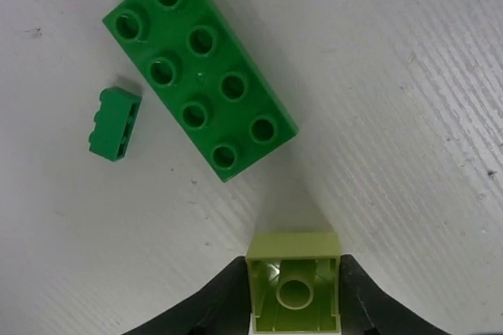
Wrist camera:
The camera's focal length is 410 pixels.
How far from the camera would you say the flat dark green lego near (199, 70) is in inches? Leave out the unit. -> 5.0
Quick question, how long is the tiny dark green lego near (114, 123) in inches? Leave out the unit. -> 1.0
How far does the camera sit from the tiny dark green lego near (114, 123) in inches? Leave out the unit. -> 5.5
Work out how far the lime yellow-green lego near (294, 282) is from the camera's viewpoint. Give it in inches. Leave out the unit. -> 5.6
